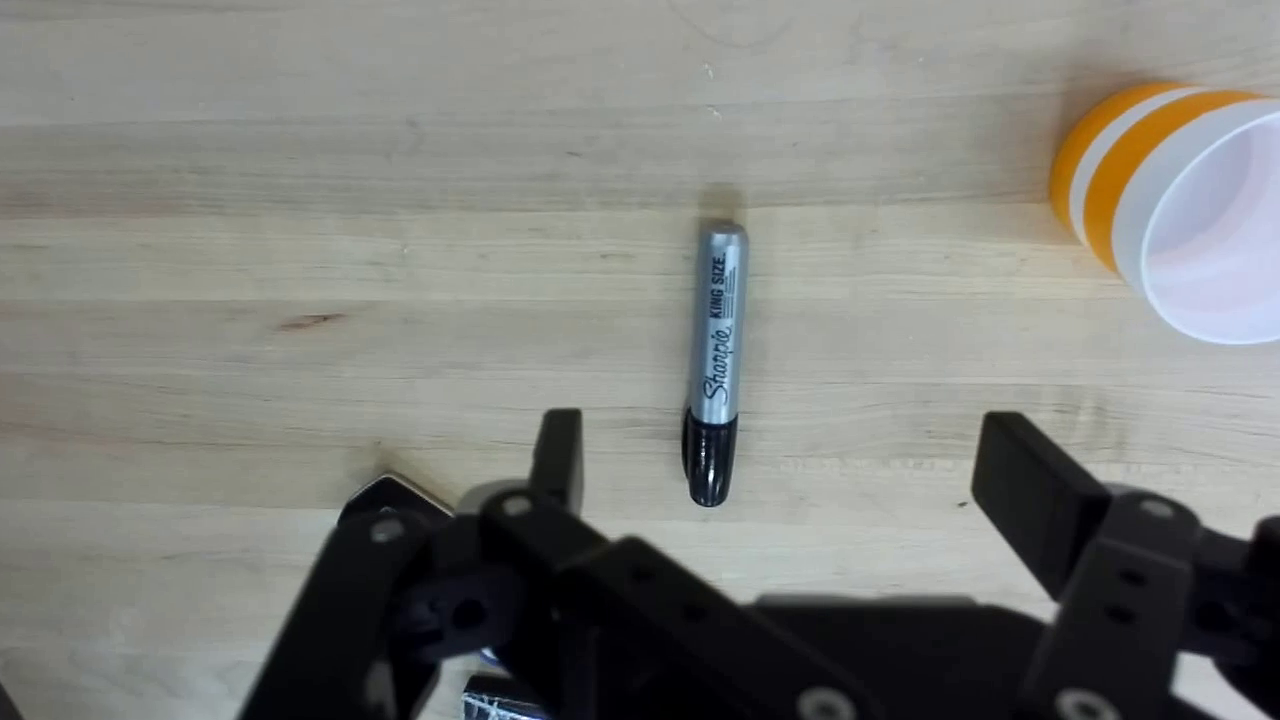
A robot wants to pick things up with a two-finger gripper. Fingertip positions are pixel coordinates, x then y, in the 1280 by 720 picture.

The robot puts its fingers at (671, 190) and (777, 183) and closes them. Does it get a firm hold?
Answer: No

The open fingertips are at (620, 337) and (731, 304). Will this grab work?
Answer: No

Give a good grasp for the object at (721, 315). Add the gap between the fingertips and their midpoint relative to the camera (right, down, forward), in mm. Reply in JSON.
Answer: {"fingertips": [[668, 365], [761, 370]], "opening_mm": 44, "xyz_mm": [33, 2, 342]}

